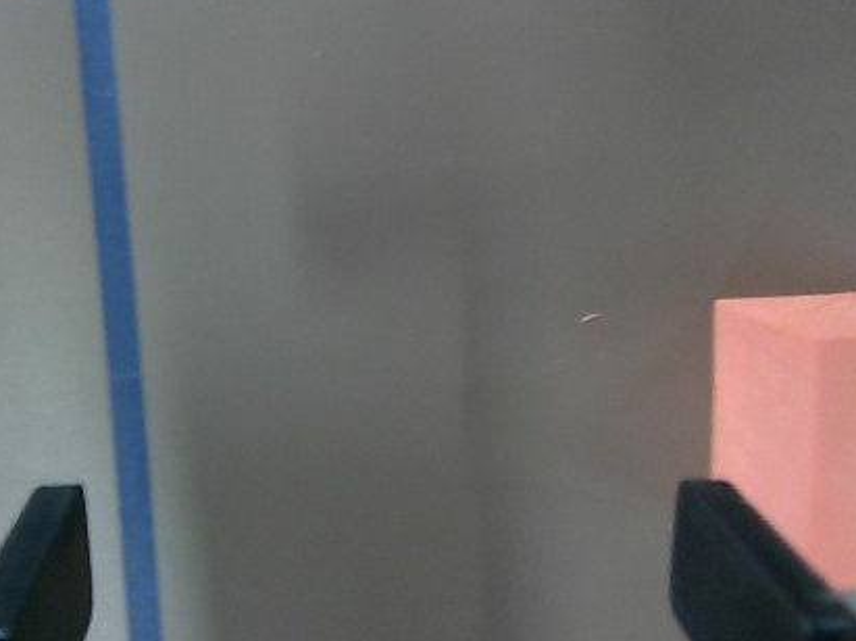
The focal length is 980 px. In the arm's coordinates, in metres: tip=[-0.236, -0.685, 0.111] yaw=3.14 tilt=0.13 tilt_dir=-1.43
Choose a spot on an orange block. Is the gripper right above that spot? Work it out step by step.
Orange block: at (836, 386)
Spot straight below the gripper: (367, 380)
Error right in the image: about 0.100 m
Error up in the image: about 0.009 m
Image right, in the arm's axes = (cos(yaw), sin(yaw)) = (cos(3.14), sin(3.14)) = (-1.000, 0.002)
Image up, in the arm's axes = (-sin(yaw), cos(yaw)) = (-0.002, -1.000)
Move = error right * image right + error up * image up = 0.100 * (-1.000, 0.002) + 0.009 * (-0.002, -1.000) = (-0.100, -0.009) m
Target = tip + move = (-0.236, -0.685) + (-0.100, -0.009) = (-0.336, -0.694) m
Length of the move = sqrt((-0.100)^2 + (-0.009)^2) = 0.100 m
Lined up (within 0.02 m)? 0.100 >= 0.02, so no
